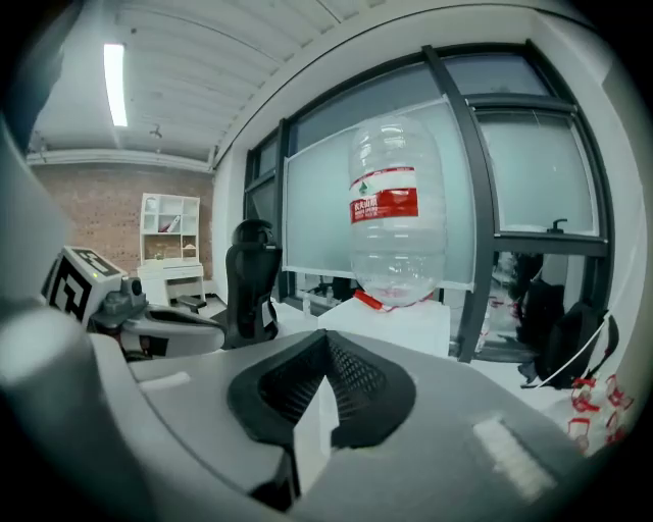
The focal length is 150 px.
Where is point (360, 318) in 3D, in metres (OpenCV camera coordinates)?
(0.074, 0.133, 0.318)

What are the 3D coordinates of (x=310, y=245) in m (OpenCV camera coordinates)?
(-0.140, -0.109, 1.349)

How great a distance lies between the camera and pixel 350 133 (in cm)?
101.7

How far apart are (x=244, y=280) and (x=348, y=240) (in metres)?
0.735

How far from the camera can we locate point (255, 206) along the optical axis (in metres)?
1.981

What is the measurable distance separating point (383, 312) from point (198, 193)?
327.6cm

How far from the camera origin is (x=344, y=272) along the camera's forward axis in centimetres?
113.3

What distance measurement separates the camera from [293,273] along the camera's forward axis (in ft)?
5.396

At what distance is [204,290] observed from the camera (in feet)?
7.504

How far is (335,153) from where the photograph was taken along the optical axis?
1122 mm

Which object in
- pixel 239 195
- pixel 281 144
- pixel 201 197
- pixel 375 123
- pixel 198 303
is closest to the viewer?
pixel 375 123

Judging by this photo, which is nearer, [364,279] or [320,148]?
[364,279]

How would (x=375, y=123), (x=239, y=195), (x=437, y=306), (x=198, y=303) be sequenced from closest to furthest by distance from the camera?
(x=375, y=123)
(x=437, y=306)
(x=198, y=303)
(x=239, y=195)

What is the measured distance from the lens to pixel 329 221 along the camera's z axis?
3.962 ft

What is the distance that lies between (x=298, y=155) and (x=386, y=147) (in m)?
1.450

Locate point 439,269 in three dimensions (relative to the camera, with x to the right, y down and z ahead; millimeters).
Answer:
(233, 25, 277)

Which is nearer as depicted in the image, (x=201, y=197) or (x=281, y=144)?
(x=281, y=144)

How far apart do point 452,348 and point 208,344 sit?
1.126m

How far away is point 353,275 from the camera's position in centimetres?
108.2

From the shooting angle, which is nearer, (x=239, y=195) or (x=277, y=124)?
(x=277, y=124)

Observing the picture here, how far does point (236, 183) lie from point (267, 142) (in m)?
0.729

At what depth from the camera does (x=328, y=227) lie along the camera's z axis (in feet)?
3.988

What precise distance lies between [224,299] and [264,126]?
249.0 cm
